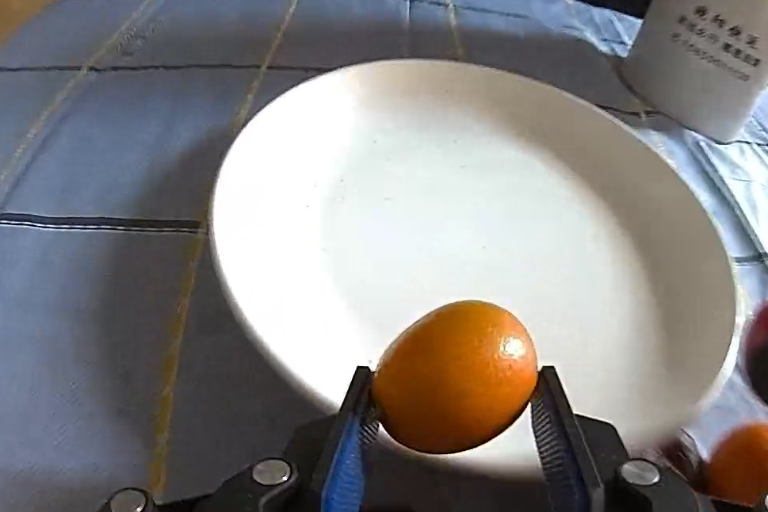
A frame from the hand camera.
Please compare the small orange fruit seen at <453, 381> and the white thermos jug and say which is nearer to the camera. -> The small orange fruit, it seems.
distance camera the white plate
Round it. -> Its depth is about 10 in.
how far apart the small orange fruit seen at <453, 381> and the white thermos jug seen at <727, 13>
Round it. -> Approximately 15 in.
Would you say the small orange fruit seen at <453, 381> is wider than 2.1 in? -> No
